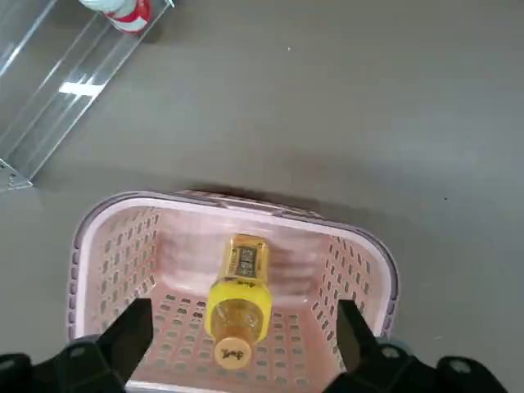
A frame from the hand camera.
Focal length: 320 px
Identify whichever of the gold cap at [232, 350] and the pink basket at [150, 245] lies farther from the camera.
the pink basket
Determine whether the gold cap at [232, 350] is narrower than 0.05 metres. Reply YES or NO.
YES
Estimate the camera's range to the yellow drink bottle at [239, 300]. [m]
0.285 metres
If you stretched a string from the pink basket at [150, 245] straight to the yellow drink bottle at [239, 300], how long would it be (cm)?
19.2 centimetres
